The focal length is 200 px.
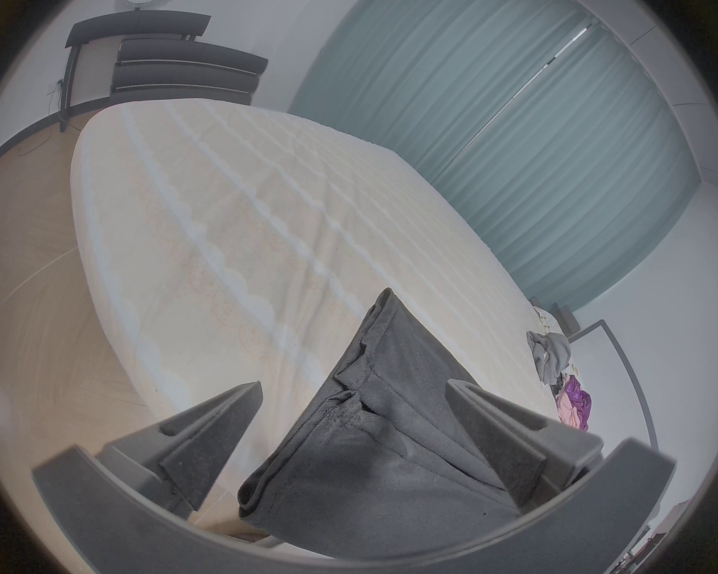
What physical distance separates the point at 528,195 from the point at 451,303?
1.520 m

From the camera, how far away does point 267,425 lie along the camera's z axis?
9.7cm

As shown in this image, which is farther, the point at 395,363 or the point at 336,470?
the point at 395,363

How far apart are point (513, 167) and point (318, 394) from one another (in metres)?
1.762

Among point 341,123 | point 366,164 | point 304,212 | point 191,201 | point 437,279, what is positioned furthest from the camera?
point 341,123

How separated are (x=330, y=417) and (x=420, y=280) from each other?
0.235 metres

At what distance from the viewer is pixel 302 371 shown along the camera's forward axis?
0.426 ft

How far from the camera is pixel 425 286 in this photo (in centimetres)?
29.8

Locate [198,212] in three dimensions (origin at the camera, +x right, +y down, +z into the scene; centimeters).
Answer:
(-14.1, -6.6, 14.1)

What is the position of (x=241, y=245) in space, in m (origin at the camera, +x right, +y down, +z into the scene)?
(-0.100, -0.036, 0.154)

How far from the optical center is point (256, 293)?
0.460ft

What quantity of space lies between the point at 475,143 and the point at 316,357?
67.64 inches

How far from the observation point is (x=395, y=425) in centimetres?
13.0

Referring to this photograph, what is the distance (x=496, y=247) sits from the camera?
1.406 meters

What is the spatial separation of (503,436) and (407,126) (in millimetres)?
1819

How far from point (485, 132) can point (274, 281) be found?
5.673ft

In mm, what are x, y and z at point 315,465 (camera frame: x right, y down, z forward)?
(-25, 104, 91)

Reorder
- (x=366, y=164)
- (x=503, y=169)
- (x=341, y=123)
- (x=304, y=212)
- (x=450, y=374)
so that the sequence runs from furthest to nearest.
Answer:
(x=341, y=123), (x=503, y=169), (x=366, y=164), (x=304, y=212), (x=450, y=374)

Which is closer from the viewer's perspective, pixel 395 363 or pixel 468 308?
pixel 395 363

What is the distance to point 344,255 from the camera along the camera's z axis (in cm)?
22.6

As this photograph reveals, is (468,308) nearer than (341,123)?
Yes

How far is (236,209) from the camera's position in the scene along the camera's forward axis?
169mm

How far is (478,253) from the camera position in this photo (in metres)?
0.758
